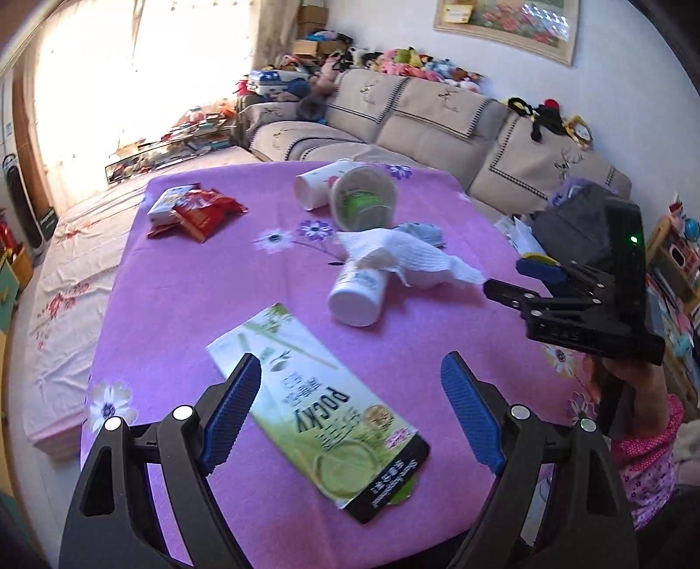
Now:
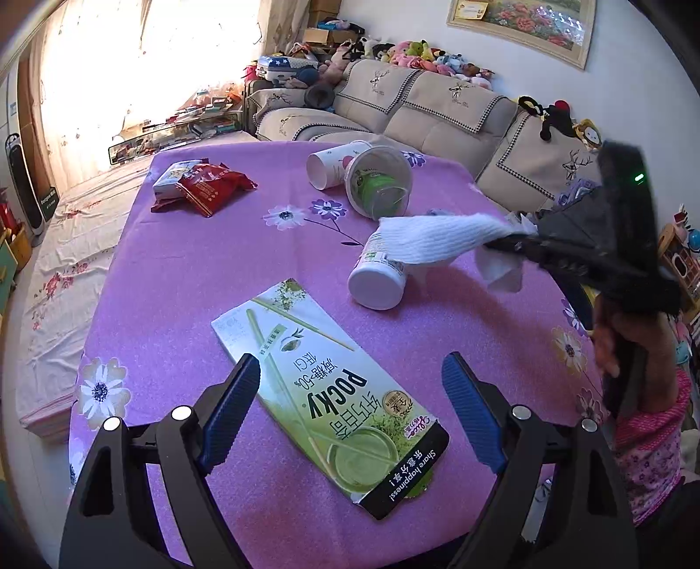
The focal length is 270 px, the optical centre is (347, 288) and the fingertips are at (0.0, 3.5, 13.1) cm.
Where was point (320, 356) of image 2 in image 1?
[306, 375]
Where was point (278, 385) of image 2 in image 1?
[267, 403]
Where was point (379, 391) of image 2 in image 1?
[361, 406]
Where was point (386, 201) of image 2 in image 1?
[370, 220]
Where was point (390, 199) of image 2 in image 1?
[375, 217]
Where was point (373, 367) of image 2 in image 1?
[355, 383]
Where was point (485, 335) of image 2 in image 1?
[469, 347]
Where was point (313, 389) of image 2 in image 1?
[300, 406]
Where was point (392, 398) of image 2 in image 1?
[373, 413]
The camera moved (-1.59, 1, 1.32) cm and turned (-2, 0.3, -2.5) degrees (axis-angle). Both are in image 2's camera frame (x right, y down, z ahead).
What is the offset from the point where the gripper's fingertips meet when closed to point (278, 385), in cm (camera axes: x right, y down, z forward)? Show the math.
In image 1: (267, 403)
Lens distortion: too large to triangulate
Depth ≈ 15.6 cm
Right of the camera ≈ -4.3 cm
Down from the camera ≈ 6.0 cm
From the fingertips = (right, down, depth) − fingertips = (-4.3, 6.0, 15.6) − (0.0, 3.5, 13.1) = (-4.3, 2.5, 2.5) cm
Would the fingertips close on that exact spot? no
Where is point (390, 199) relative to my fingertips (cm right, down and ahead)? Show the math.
In image 1: (375, 217)
Lens distortion: too large to triangulate
Depth ≈ 30.8 cm
Right of the camera ≈ 5.2 cm
Down from the camera ≈ -10.7 cm
From the fingertips = (right, down, depth) − fingertips = (5.2, -10.7, 30.8) − (0.0, 3.5, 13.1) = (5.2, -14.2, 17.7) cm
Would the fingertips close on that exact spot? no
